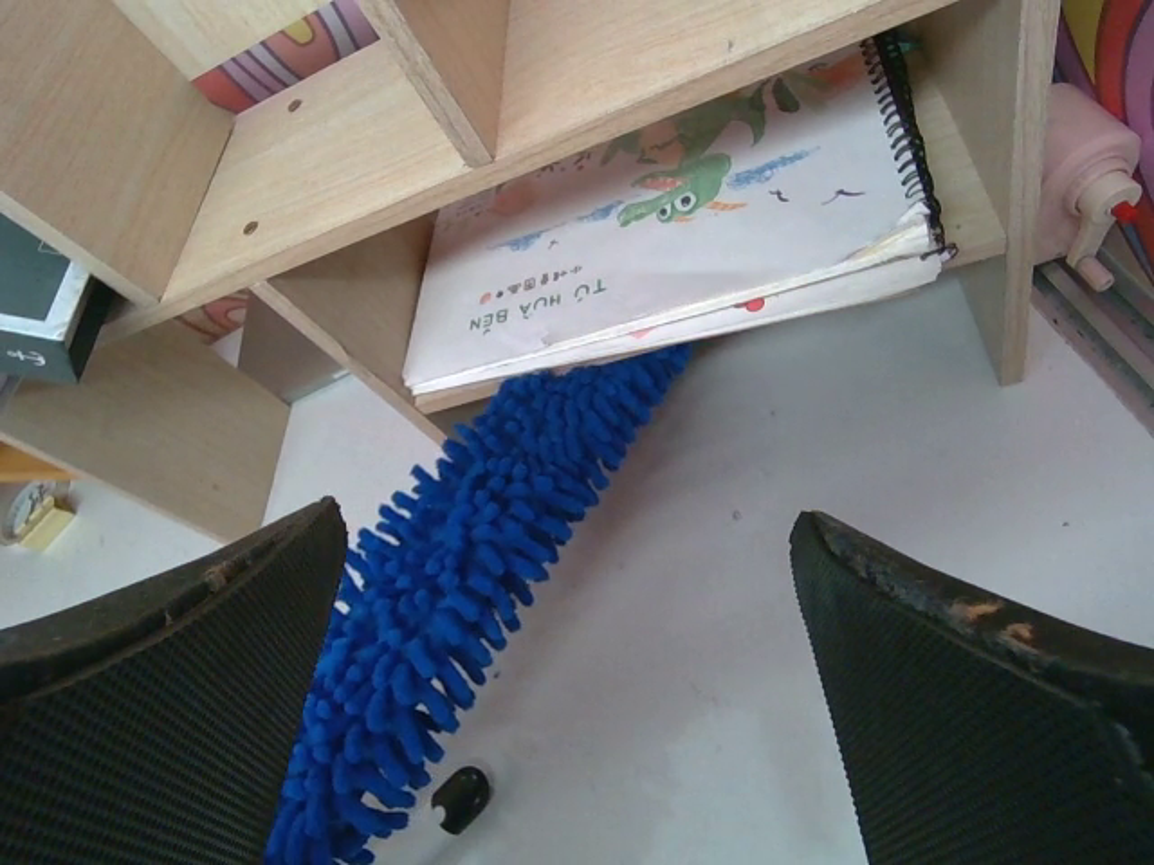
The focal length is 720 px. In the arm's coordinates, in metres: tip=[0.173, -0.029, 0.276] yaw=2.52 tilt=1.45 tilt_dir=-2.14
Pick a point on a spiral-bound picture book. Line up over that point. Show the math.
Spiral-bound picture book: pixel (668, 235)
Where the gripper would land: (800, 738)
Error right in the picture: about -0.008 m
Error up in the picture: about 0.223 m
Picture right, in the arm's axes = (cos(yaw), sin(yaw)) = (cos(2.52), sin(2.52)) = (-0.813, 0.582)
Picture up, in the arm's axes = (-sin(yaw), cos(yaw)) = (-0.582, -0.813)
Move = error right * picture right + error up * picture up = -0.008 * (-0.813, 0.582) + 0.223 * (-0.582, -0.813) = (-0.123, -0.186) m
Target = tip + move = (0.173, -0.029) + (-0.123, -0.186) = (0.050, -0.215) m
Distance to move = sqrt((-0.123)^2 + (-0.186)^2) = 0.223 m
Lined up before moving (within 0.02 m)? 0.223 >= 0.02, so no
